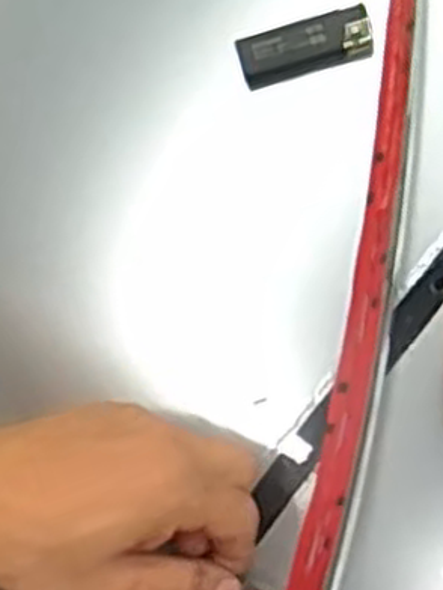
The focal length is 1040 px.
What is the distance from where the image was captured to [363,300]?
0.487m

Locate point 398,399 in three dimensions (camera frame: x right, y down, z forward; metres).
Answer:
(0.169, 0.100, 0.982)

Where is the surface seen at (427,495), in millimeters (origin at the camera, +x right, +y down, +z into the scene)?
(190, 186, 947)

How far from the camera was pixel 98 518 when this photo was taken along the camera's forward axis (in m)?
0.403

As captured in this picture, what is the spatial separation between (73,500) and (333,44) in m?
0.260

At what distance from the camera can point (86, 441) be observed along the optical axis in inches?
16.69

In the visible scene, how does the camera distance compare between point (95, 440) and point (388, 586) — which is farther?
point (388, 586)

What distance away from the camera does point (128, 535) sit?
0.407 meters

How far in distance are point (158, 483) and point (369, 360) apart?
12.5cm

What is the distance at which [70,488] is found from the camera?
1.335ft

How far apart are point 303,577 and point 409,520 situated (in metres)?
0.507

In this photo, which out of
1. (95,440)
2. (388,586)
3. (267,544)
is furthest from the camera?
(388,586)

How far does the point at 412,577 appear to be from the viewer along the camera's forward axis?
0.919 metres

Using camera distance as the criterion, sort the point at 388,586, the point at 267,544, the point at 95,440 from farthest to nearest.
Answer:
the point at 388,586
the point at 267,544
the point at 95,440

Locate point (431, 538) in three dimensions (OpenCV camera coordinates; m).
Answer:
(0.190, 0.220, 0.928)

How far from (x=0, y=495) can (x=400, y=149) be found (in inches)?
9.32

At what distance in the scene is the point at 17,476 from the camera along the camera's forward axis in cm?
40.9

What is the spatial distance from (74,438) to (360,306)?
149 millimetres

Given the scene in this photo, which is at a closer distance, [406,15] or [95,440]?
[95,440]

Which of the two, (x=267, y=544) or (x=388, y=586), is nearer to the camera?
(x=267, y=544)

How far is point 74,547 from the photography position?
405 millimetres

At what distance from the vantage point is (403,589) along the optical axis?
917mm
